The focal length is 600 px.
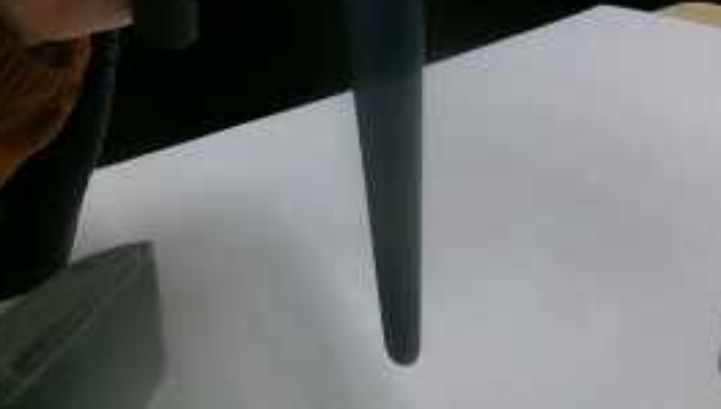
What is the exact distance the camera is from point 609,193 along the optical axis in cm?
30.4

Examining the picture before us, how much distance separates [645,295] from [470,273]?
0.077 meters

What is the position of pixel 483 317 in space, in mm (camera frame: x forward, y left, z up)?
(250, -53, -48)

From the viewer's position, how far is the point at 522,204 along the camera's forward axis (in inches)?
12.45

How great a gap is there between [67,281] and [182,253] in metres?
0.282

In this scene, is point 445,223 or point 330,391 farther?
point 445,223

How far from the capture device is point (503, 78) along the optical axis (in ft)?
1.551

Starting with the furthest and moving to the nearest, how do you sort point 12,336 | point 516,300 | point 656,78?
point 656,78, point 516,300, point 12,336

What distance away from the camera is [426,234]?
1.032ft

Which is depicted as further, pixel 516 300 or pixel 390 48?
pixel 516 300

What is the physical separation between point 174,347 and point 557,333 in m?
0.174

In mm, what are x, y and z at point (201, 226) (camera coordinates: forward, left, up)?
(377, 99, -14)

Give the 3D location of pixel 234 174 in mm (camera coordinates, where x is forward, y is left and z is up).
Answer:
(432, 90, 21)

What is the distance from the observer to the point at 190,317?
0.300m

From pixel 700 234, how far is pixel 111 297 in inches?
10.24

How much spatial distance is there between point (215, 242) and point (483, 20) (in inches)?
30.17

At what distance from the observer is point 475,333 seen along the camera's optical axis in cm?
24.3

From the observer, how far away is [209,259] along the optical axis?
341 mm

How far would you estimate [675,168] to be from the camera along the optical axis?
0.309 meters

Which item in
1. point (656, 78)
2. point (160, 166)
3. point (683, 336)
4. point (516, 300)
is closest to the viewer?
point (683, 336)

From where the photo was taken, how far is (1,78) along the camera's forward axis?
0.778 feet

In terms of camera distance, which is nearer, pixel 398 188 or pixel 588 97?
pixel 398 188
